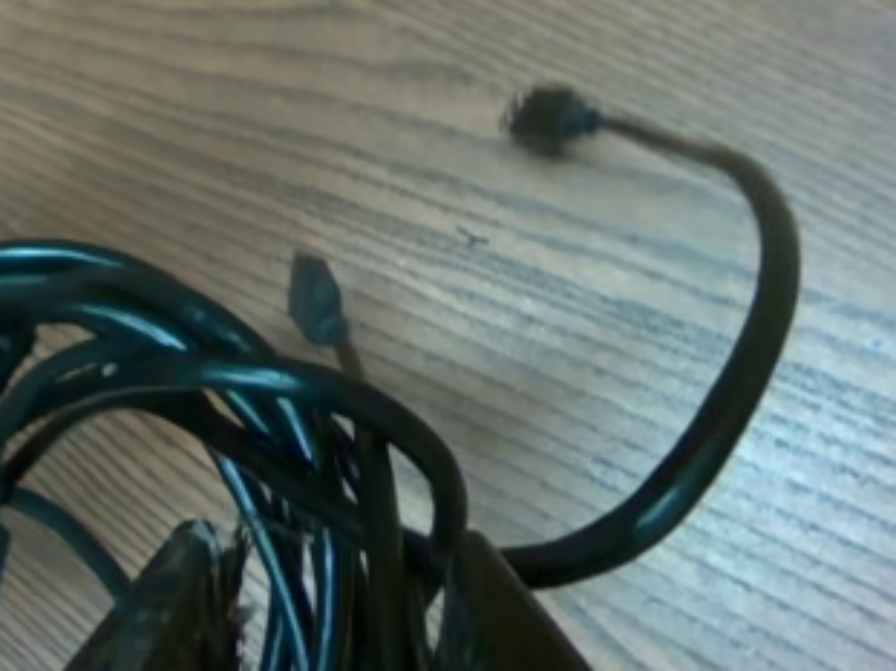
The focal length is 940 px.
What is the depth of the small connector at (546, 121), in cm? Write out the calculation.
Physical size ≈ 2.4 cm
Edge pixels: (517, 140), (582, 98)
Size in pixels = √((582 − 517)² + (140 − 98)²) = 77 px
Distance = focal length × physical size ÷ size in pixels = 940 × 2.4 ÷ 77 = 29.3 cm
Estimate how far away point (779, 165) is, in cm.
27.0
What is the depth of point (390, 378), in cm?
27.9
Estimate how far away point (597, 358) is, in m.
0.27
